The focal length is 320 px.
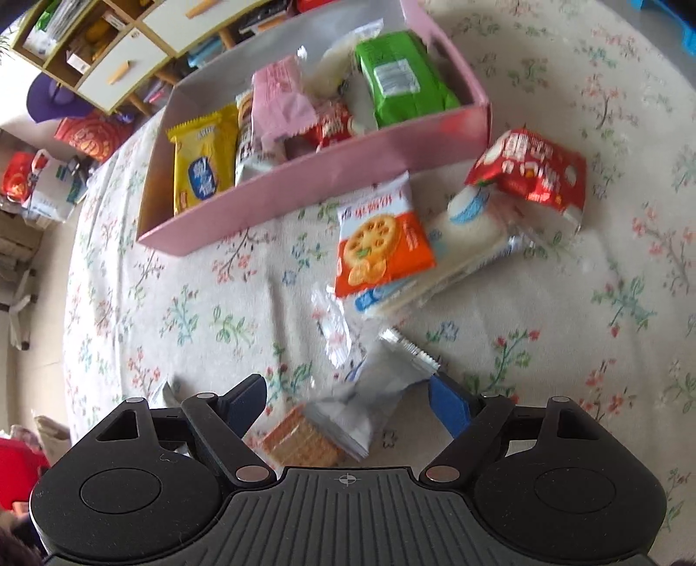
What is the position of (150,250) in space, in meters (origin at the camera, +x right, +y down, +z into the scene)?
(-0.190, -0.048, 0.267)

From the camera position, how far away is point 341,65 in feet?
0.666

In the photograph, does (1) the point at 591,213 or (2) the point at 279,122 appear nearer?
(1) the point at 591,213

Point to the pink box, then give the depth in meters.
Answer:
(305,192), 0.192 meters

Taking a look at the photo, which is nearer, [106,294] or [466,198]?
[466,198]

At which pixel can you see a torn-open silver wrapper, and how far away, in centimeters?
(374, 401), 15.3 centimeters

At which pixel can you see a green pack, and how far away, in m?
(400, 83), 0.152 m

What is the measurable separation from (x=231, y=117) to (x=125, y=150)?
300 millimetres

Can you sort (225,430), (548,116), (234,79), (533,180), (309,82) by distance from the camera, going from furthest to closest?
1. (234,79)
2. (309,82)
3. (548,116)
4. (533,180)
5. (225,430)

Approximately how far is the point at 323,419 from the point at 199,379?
4.38 inches

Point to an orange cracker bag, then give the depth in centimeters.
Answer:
(379, 244), 15.8 centimeters

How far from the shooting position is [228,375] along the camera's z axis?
0.201 m

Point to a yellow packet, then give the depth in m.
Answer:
(200,166), 0.203 m

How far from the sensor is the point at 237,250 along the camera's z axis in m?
0.220

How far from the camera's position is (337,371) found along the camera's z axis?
0.583ft

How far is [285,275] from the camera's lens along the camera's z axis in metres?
0.201

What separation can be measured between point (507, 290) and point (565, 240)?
0.045 meters

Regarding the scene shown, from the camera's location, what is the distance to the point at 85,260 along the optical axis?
1.089 feet

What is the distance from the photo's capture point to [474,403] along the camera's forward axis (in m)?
0.094

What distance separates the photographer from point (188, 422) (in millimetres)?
78

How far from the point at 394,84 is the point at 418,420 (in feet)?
0.601

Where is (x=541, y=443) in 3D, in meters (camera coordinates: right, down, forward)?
(0.045, 0.033, 0.061)

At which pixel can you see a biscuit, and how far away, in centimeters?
[300, 442], 15.2 centimeters
